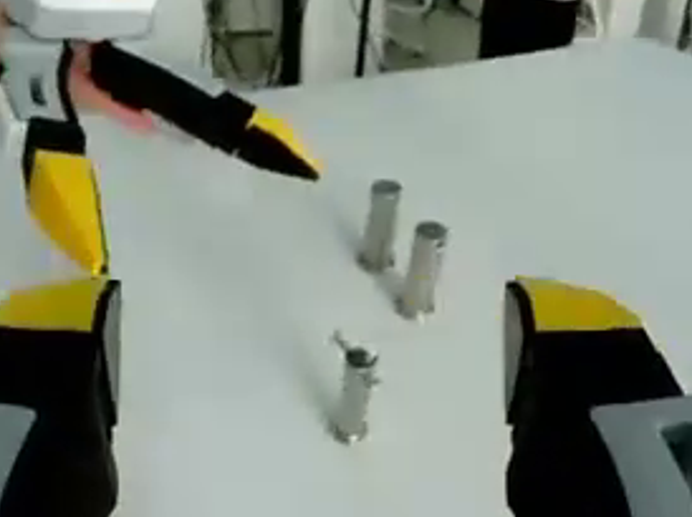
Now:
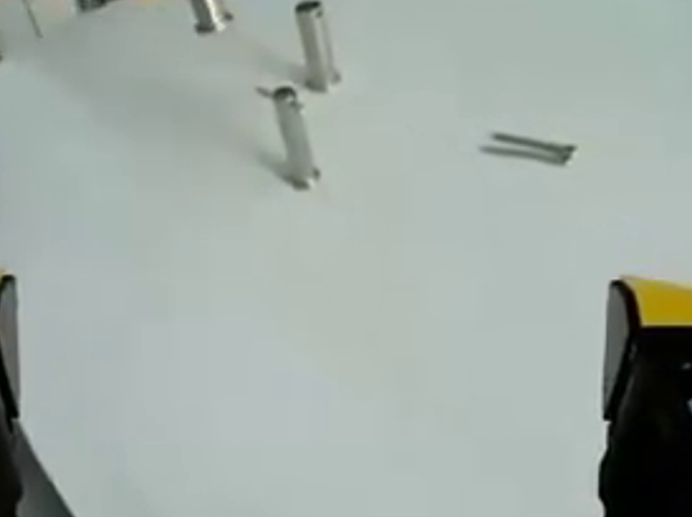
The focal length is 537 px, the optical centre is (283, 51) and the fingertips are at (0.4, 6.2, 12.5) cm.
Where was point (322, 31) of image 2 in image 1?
[435, 260]
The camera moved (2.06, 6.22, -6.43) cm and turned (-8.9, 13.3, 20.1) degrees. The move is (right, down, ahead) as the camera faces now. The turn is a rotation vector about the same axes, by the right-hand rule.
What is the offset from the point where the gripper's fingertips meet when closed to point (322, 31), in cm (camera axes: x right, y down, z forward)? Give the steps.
Match in image 1: (435, 260)
Lens distortion: too large to triangulate
Depth by eye ≈ 36.8 cm
Right of the camera = (x - centre x) × depth / focal length = (322 - 283) × 36.8 / 537 = 2.7 cm
Down from the camera = (y - centre y) × depth / focal length = (31 - 51) × 36.8 / 537 = -1.4 cm
Offset = (right, down, depth) - fingertips = (2.7, -1.4, 36.8) - (0.4, 6.2, 12.5) = (2.3, -7.6, 24.3) cm
If I closed now, would that point be between the fingertips? no
